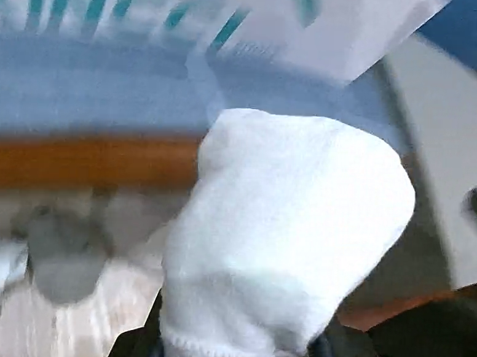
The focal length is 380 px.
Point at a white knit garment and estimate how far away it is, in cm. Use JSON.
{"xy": [276, 226], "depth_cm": 8.6}
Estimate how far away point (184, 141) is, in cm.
18.2
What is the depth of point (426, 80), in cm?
45.7
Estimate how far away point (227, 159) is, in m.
0.10
